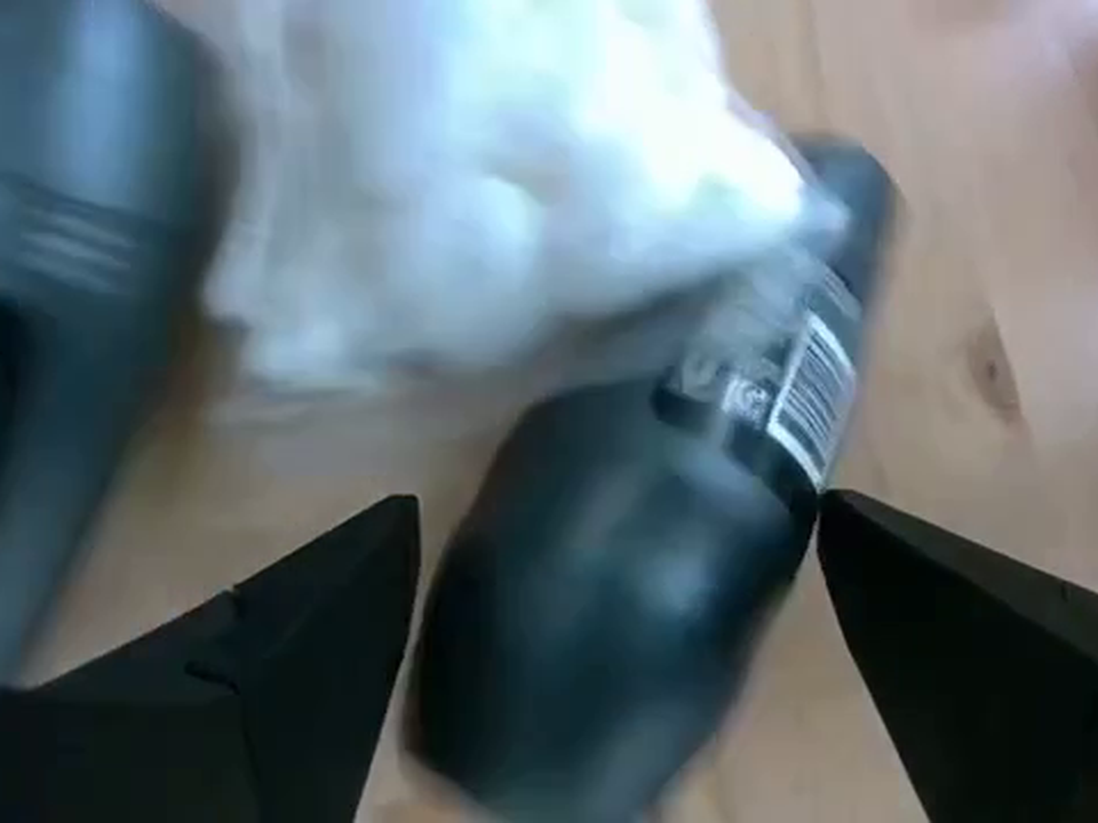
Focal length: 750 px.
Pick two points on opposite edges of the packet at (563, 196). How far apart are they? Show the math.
Physical size: about 8.6 cm
Edges: (236, 196), (799, 196)
Apparent size = 799 - 236 = 563 px
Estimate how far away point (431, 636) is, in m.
0.101
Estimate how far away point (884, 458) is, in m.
0.135
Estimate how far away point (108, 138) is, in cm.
9.9
